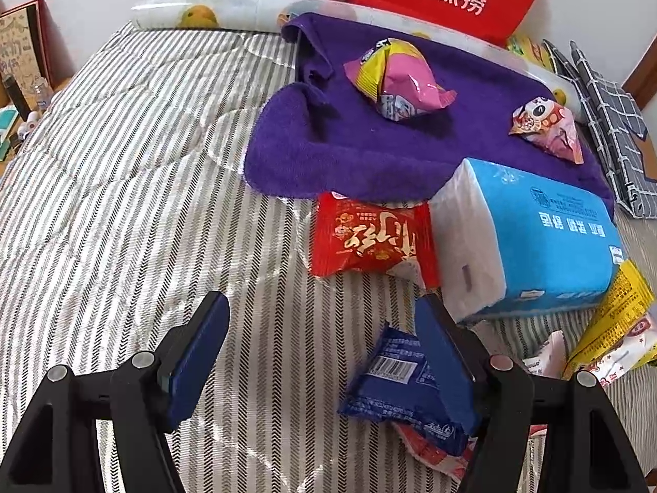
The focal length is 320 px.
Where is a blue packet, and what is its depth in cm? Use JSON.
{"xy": [394, 387], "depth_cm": 12.5}
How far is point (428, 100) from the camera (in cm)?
20.5
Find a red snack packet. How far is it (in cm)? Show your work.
Position in the image: (357, 237)
Edge pixels: (314, 234), (433, 246)
Apparent span = sqrt((433 - 314)^2 + (246 - 234)^2) = 120 px
Actual span: about 7.0 cm
Depth = focal length * actual span / apparent span = 320 * 7.0 / 120 = 18.7 cm
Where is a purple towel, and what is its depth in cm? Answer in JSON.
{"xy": [363, 162], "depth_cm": 18.0}
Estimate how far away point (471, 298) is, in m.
0.154
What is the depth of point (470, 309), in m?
0.153
